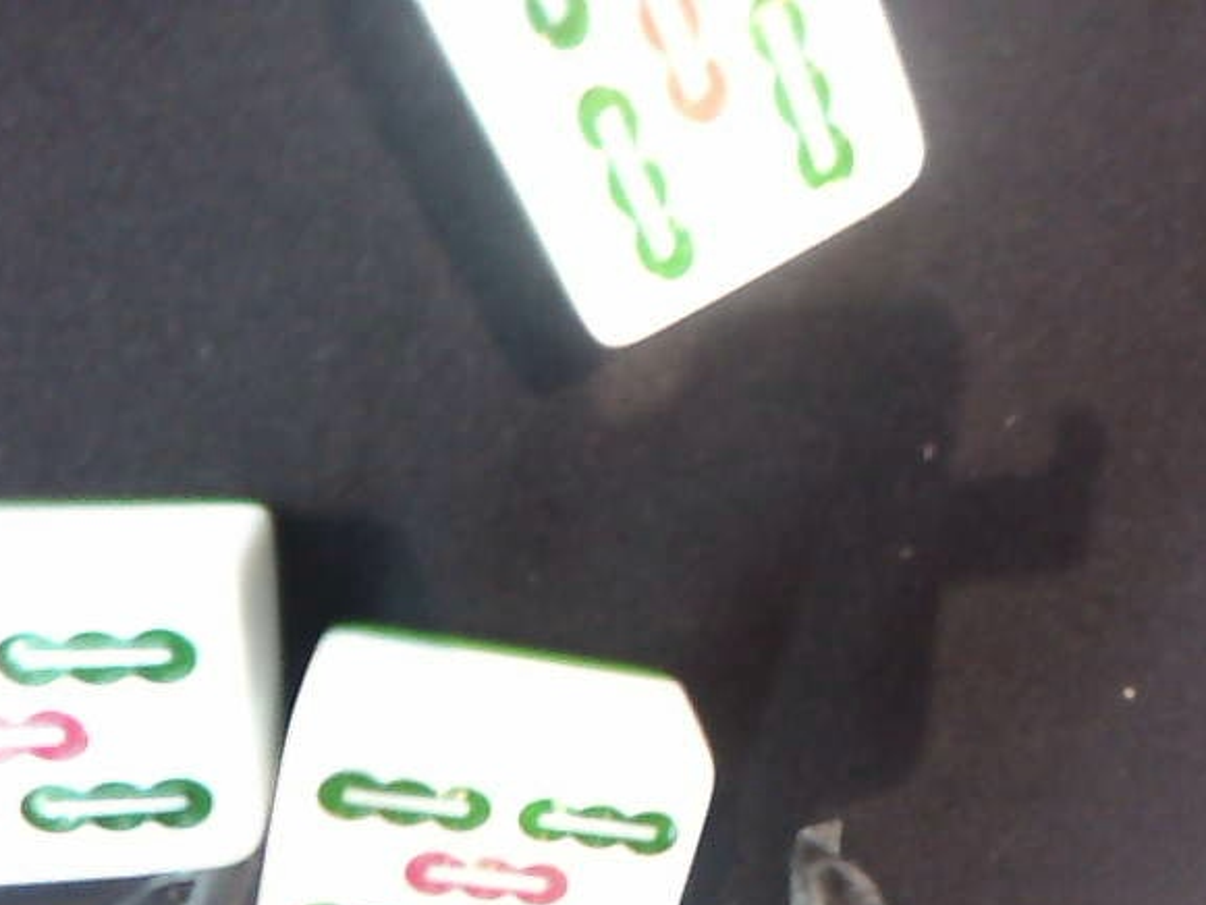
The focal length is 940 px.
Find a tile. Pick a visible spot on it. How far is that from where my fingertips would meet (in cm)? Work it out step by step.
Where the fingertips would meet: at (508, 878), depth ≈ 9.5 cm
Tile: at (478, 829), depth ≈ 10.2 cm
Ahead = object depth - fingertip depth = 10.2 - 9.5 = 0.7 cm
Right of the fingertips ≈ -0.4 cm
Down from the fingertips ≈ -0.2 cm
Distance = sqrt(ahead^2 + right^2 + down^2) = sqrt(0.7^2 + (-0.4)^2 + (-0.2)^2) = 0.8 cm
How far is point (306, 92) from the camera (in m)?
0.097
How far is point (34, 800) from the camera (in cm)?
9.3
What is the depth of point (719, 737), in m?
0.128
